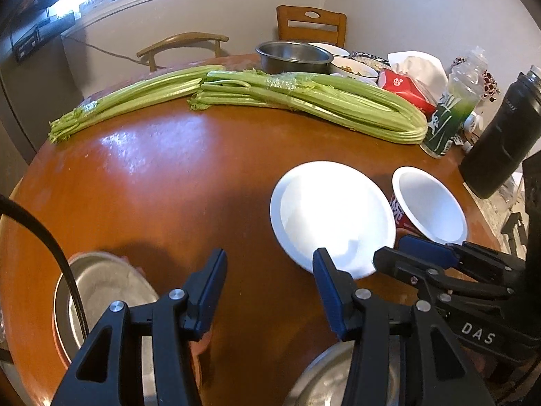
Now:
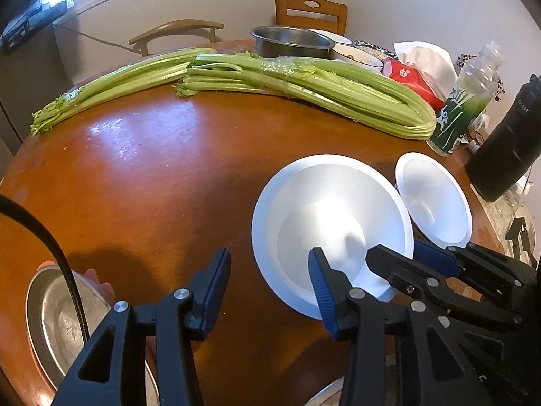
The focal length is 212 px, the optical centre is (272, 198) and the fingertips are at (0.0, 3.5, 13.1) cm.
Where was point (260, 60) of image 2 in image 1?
[266, 77]
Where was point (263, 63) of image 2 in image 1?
[268, 79]
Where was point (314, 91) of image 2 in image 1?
[314, 104]
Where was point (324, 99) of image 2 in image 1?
[323, 111]
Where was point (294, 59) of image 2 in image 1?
[296, 75]
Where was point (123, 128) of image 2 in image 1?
[143, 138]
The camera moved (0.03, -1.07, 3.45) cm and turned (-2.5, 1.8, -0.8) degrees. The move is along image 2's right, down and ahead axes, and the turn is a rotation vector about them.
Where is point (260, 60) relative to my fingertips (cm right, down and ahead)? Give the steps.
Match in image 1: (266, 77)
Lens distortion: too large to triangulate
Depth ≈ 25.0 cm
Right of the camera ≈ -1.6 cm
Down from the camera ≈ -19.1 cm
Offset = (right, down, depth) − fingertips = (-1.6, -19.1, 25.0) − (0.0, 3.5, 13.1) = (-1.6, -22.6, 11.9) cm
Between the fingers? no
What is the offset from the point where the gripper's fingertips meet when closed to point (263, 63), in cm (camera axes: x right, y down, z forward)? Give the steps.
Match in image 1: (268, 79)
Lens distortion: too large to triangulate
Depth ≈ 24.9 cm
Right of the camera ≈ -1.2 cm
Down from the camera ≈ -18.6 cm
Offset = (right, down, depth) − fingertips = (-1.2, -18.6, 24.9) − (0.0, 3.5, 13.1) = (-1.2, -22.1, 11.8) cm
Between the fingers? no
